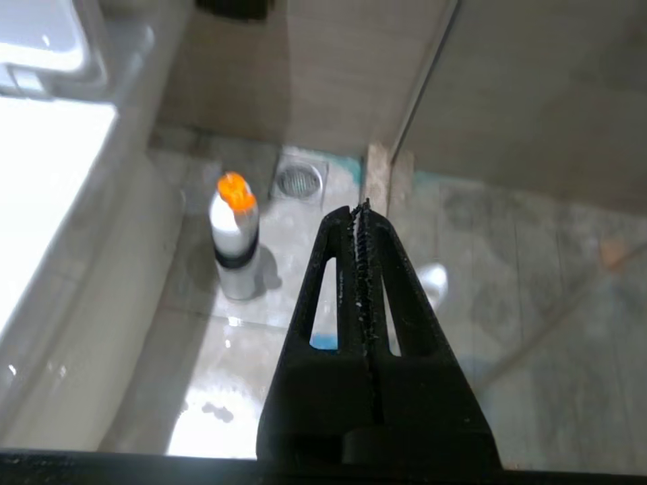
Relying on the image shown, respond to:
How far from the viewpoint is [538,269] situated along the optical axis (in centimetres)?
79.0

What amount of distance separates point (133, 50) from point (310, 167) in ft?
1.703

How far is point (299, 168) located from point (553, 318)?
522 mm

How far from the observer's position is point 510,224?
828 millimetres

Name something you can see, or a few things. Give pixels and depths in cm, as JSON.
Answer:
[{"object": "floor drain", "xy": [298, 180], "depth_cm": 82.4}]

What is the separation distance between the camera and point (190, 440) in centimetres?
60.5

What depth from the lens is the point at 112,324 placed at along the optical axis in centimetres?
53.3

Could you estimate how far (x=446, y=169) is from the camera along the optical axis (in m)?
0.825

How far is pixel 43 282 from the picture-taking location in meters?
0.281

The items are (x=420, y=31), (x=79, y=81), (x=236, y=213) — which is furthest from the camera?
(x=420, y=31)

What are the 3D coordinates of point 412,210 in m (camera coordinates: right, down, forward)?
(0.162, -0.060, 0.809)

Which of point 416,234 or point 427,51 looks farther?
point 416,234

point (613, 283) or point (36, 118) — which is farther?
point (613, 283)

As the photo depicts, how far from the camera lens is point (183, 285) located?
0.702 metres

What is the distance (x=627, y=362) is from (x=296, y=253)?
1.894ft

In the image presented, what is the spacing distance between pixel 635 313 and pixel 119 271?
84.0 centimetres

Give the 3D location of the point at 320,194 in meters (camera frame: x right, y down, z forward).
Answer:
(-0.007, -0.091, 0.817)

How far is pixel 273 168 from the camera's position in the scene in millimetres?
830
